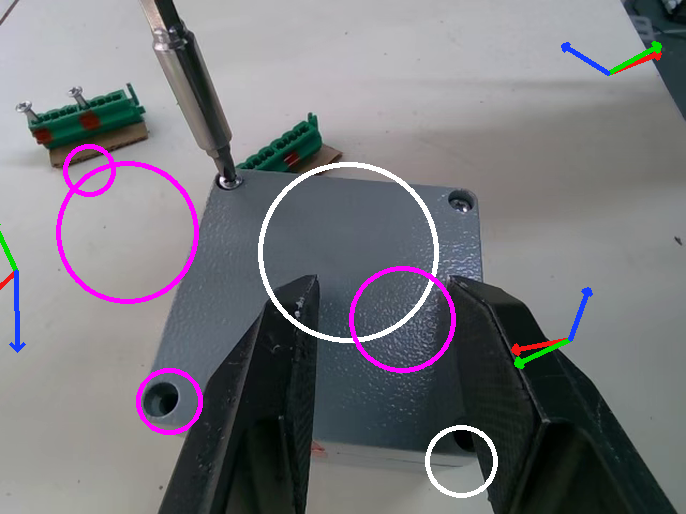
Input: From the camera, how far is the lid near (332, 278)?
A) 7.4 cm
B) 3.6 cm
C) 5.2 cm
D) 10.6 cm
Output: D
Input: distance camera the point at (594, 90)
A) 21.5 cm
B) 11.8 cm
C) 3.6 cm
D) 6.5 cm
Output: A
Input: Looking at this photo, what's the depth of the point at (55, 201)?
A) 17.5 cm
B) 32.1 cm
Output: A
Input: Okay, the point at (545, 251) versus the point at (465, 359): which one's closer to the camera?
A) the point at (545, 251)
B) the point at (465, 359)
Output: B
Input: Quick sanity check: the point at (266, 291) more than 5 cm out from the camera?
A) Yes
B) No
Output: A
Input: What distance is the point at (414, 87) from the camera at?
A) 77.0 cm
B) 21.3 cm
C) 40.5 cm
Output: B
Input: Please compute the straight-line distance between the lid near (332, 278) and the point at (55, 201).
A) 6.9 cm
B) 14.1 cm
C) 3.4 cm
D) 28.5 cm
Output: B
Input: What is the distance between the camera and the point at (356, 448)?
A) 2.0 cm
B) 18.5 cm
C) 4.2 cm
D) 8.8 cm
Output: D
